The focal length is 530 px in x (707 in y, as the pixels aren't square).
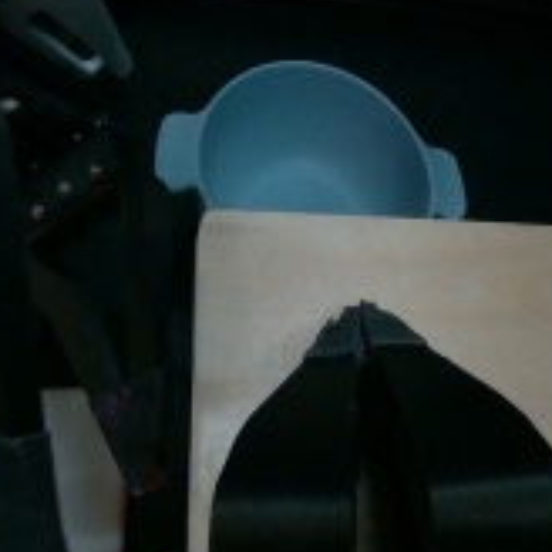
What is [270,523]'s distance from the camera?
2.86 inches

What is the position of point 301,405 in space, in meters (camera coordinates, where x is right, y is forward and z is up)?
(0.005, 0.094, -0.017)

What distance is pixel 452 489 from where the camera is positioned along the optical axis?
0.234 ft

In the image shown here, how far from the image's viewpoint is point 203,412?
0.14m

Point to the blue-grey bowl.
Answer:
[307,146]

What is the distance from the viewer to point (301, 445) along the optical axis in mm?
83

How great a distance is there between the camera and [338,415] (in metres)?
0.09

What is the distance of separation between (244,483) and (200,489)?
0.180 feet

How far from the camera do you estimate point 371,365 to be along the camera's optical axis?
11.8 cm

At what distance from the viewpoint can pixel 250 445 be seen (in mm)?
84

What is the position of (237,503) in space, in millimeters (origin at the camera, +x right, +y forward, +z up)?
(-5, 74, -24)

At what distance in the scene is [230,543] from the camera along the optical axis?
73 mm
